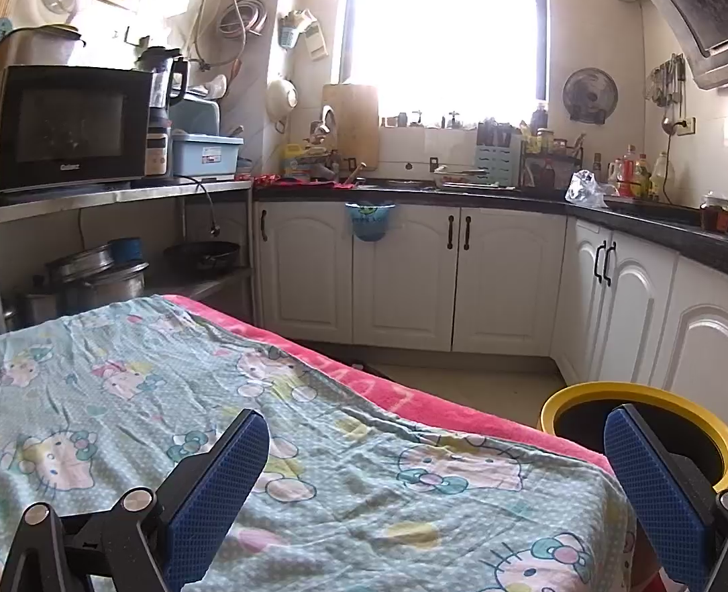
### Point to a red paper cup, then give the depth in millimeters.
no red paper cup in this image

### Point to the cartoon-cat cloth, then give the depth in millimeters.
(311,480), 291 mm

